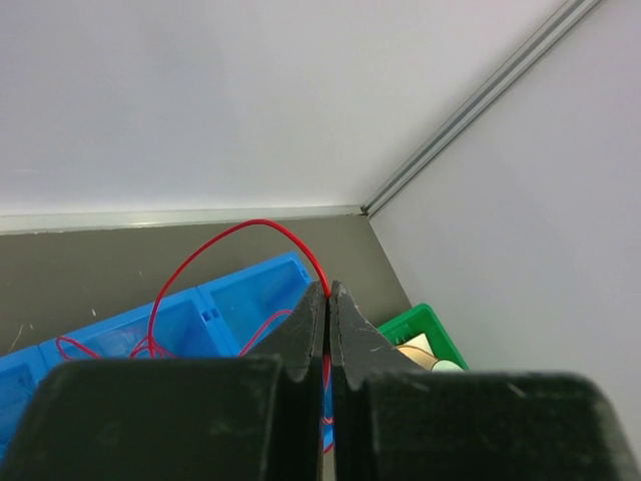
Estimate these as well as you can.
**Question:** I'm trying to figure out if the point at <73, 197> or the point at <499, 264> is closer to the camera. Which?
[A] the point at <73, 197>
[B] the point at <499, 264>
**Answer:** [A] the point at <73, 197>

**Question:** I'm trying to figure out if the point at <476, 131> or the point at <2, 261> is closer to the camera. Which?
[A] the point at <2, 261>
[B] the point at <476, 131>
**Answer:** [A] the point at <2, 261>

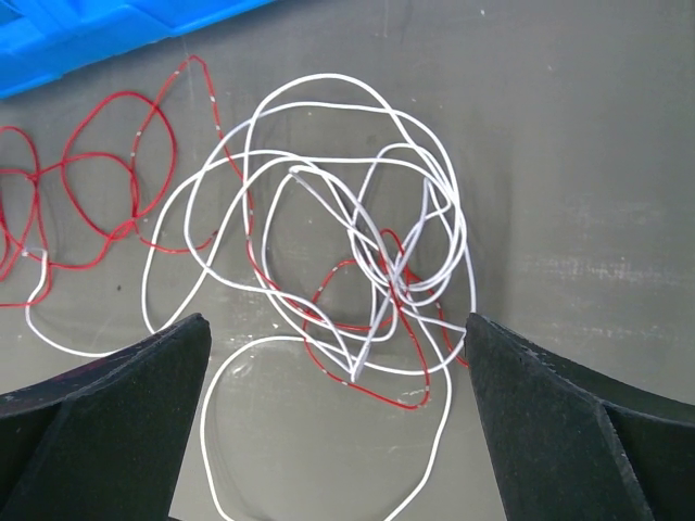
**Question:** I'm trying to figure out if the point at <163, 492> or the point at <346, 218> is closer to the camera. Which?
[A] the point at <163, 492>
[B] the point at <346, 218>
**Answer:** [A] the point at <163, 492>

**Question:** I'm trying to figure out if the point at <190, 456> or the point at <353, 211> is closer to the camera. Which?
[A] the point at <190, 456>
[B] the point at <353, 211>
**Answer:** [B] the point at <353, 211>

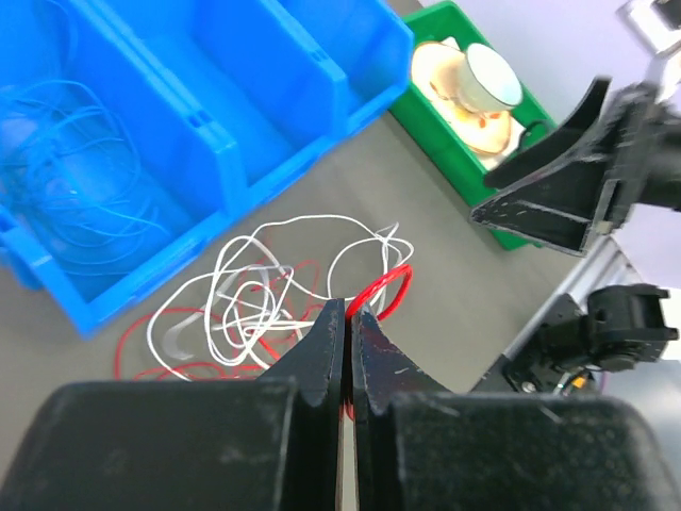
**Question:** I'm trying to figure out if the point at <303, 233> or the point at <449, 138> is closer to the camera. Which?
[A] the point at <303, 233>
[B] the point at <449, 138>
**Answer:** [A] the point at <303, 233>

**Question:** I'm trying to figure out if the point at <80, 16> or the point at <114, 215> is closer to the camera. Which?
[A] the point at <114, 215>
[B] the point at <80, 16>
**Answer:** [B] the point at <80, 16>

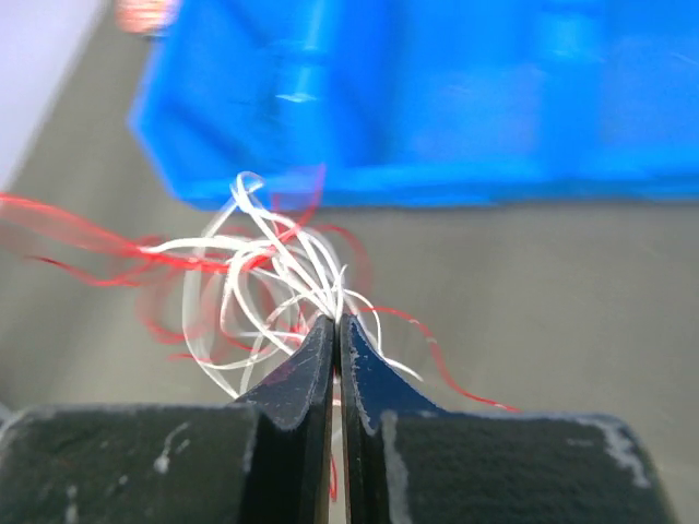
**Question:** I'm trying to figure out if the point at <116, 234> or the point at <381, 374> is closer to the camera. Which?
[A] the point at <116, 234>
[B] the point at <381, 374>
**Answer:** [B] the point at <381, 374>

**Question:** I'm trying to figure out if the point at <277, 62> or the point at <558, 462> is closer to the camera. Which?
[A] the point at <558, 462>
[B] the point at <277, 62>
**Answer:** [A] the point at <558, 462>

